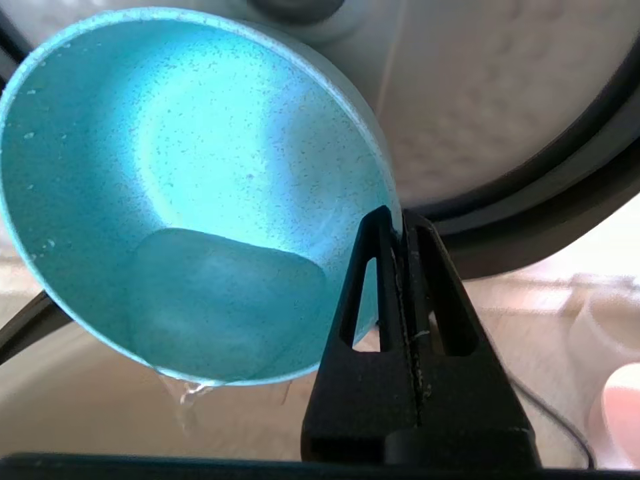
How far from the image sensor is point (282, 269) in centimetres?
19.0

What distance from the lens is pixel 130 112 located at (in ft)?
0.524

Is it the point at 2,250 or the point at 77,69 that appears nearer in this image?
the point at 77,69

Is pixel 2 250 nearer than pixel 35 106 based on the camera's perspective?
No

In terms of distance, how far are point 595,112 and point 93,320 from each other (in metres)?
0.218

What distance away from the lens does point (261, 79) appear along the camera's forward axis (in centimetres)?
15.4

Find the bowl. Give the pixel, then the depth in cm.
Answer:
(180, 193), 18.4 cm

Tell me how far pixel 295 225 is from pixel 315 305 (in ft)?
0.116

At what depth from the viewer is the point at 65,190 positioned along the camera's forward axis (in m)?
0.159

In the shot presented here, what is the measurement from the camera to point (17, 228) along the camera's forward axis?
0.478ft

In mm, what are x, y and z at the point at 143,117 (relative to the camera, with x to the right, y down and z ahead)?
(-64, -45, 163)

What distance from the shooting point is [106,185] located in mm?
171

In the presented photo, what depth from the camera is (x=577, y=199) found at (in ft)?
0.667

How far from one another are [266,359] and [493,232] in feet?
0.456

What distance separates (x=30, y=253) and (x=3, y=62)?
7.2cm

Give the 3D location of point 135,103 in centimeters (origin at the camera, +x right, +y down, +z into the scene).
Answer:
(-6.5, -4.9, 15.8)

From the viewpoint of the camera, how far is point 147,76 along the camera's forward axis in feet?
0.495
